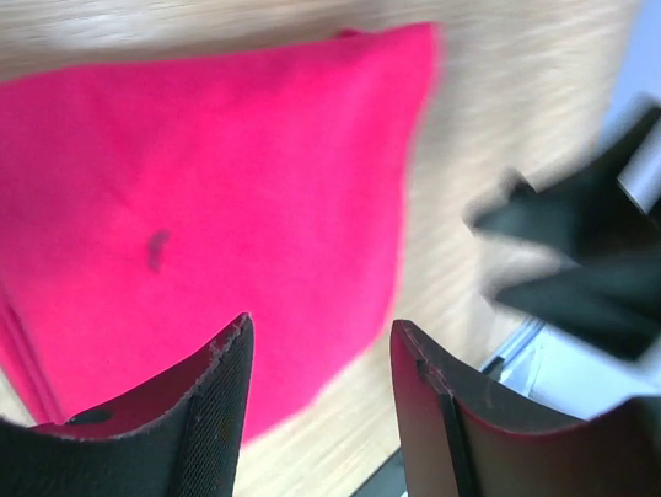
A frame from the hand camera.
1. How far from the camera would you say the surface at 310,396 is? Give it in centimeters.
31.2 cm
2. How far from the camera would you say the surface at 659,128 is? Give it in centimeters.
26.1 cm
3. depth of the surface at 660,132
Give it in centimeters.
26.1 cm
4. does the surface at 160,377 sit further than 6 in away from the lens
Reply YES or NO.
NO
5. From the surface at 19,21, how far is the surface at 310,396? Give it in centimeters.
24.6 cm
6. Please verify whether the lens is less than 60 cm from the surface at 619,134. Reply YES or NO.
YES
